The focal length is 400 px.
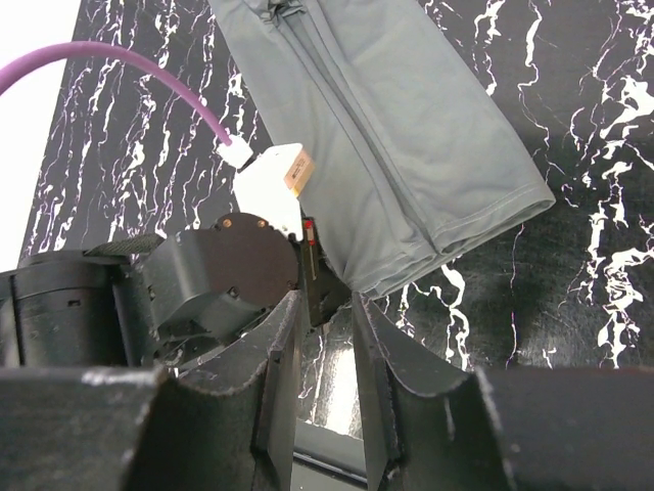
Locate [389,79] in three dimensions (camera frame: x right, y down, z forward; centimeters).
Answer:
(6.5, -18.9, 44.2)

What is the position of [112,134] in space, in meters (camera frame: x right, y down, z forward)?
(-0.343, -0.181, 0.623)

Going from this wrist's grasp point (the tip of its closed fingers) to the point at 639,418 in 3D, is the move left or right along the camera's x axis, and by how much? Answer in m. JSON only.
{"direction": "right", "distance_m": 0.026}

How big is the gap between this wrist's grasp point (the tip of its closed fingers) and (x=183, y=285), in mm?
79

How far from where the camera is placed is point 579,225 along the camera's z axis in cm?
34.6

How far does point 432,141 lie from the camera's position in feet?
1.350

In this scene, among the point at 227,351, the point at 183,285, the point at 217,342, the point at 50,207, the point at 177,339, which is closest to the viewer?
the point at 227,351

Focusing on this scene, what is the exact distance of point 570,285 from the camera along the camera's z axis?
0.343m

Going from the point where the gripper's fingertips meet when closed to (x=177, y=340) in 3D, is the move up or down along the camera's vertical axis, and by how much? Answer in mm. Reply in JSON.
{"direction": "down", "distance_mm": 30}

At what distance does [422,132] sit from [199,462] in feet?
1.357

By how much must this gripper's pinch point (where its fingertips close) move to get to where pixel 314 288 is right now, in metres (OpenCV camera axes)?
(-0.012, 0.012, 0.170)

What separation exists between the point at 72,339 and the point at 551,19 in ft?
1.549

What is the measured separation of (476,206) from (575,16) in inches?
7.99

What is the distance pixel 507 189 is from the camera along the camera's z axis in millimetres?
358

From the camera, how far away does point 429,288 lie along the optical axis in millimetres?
391

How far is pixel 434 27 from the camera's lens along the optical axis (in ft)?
1.405

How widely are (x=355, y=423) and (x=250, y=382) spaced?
1.209 feet

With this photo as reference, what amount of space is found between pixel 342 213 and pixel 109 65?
508 millimetres

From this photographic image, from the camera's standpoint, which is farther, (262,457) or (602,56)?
(602,56)

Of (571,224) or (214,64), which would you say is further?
(214,64)

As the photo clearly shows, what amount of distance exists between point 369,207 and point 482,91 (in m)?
0.161

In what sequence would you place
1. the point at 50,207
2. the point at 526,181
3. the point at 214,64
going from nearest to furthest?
the point at 526,181, the point at 214,64, the point at 50,207

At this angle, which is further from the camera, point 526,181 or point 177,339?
point 526,181

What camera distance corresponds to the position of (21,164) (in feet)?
2.260

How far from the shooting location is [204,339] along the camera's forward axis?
24.8cm

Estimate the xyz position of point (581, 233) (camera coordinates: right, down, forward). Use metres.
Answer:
(0.218, -0.014, 0.345)

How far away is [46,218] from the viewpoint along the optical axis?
659mm
